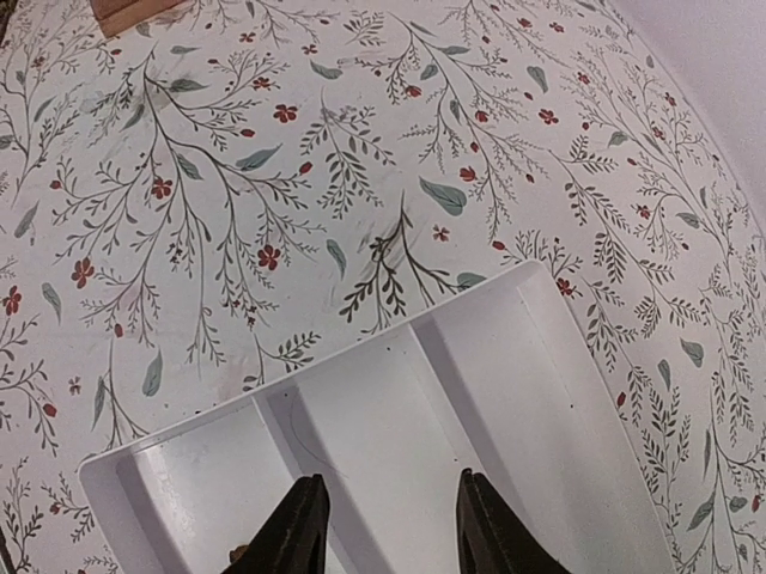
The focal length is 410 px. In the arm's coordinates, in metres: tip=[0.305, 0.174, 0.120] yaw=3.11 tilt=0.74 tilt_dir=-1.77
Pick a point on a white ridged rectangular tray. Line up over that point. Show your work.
White ridged rectangular tray: pixel (487, 385)
Spot straight below the gripper: (357, 447)
Offset right in the picture ~ 0.073 m
Offset up in the picture ~ 0.030 m
Picture right, in the arm's axes = (cos(yaw), sin(yaw)) = (cos(3.11), sin(3.11)) = (-1.000, 0.032)
Picture up, in the arm's axes = (-sin(yaw), cos(yaw)) = (-0.032, -1.000)
Move = offset right * picture right + offset up * picture up = 0.073 * (-1.000, 0.032) + 0.030 * (-0.032, -1.000) = (-0.074, -0.028) m
Goal = tip + move = (0.305, 0.174) + (-0.074, -0.028) = (0.231, 0.146) m
Distance to move = sqrt((-0.074)**2 + (-0.028)**2) = 0.079 m
Lined up already (within 0.02 m)? 0.079 >= 0.02, so no
